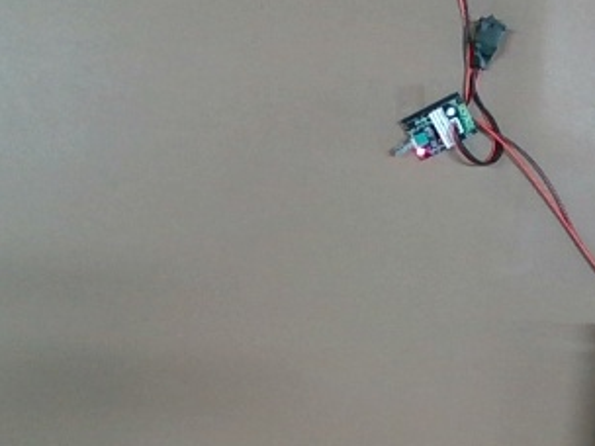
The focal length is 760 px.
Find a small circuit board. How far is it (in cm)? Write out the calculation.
Location: (443, 124)
Edges: (396, 149), (469, 112)
Span in pixels = √((469 - 396)² + (149 - 112)²) = 82 px
Actual span ≈ 6.3 cm
Depth = focal length · actual span / span in pixels = 760 · 6.3 / 82 = 58.4 cm
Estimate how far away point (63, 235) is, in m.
0.589
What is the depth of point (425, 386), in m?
0.610
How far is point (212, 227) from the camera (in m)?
0.592
